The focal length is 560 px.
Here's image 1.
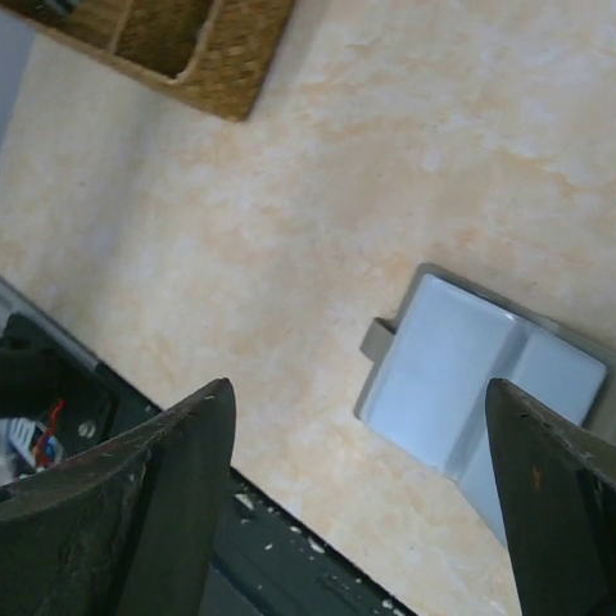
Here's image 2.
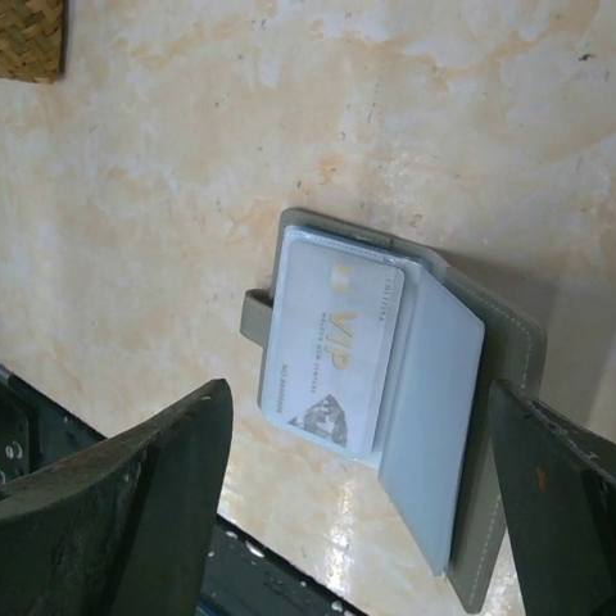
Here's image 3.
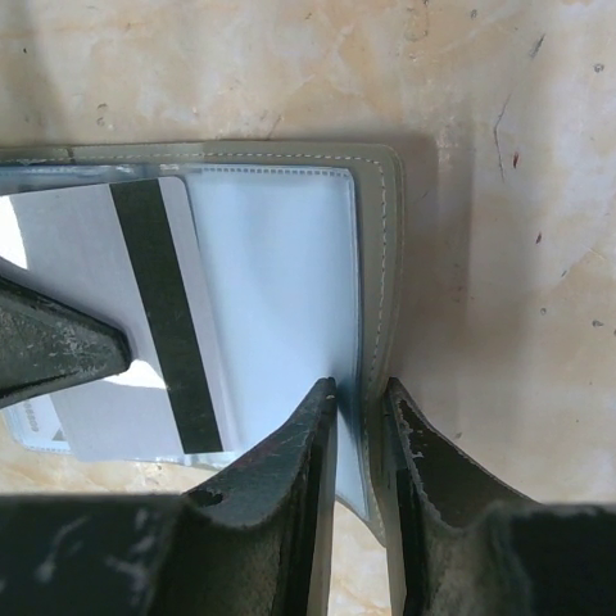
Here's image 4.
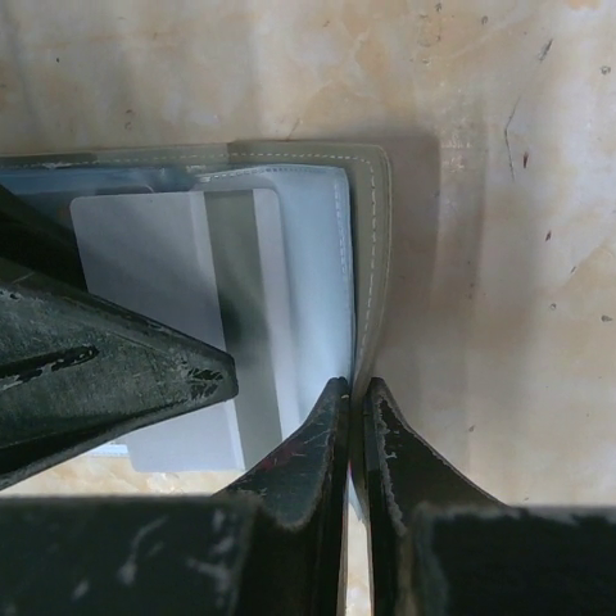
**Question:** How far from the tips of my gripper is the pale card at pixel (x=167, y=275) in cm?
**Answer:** about 6.3 centimeters

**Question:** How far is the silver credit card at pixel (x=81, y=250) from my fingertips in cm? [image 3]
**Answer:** about 8.6 centimeters

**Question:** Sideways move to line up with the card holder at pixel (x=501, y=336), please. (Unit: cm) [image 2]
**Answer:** 4.0 centimeters to the right

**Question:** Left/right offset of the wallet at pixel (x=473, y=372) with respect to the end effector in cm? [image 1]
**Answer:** 5.7 centimeters to the right

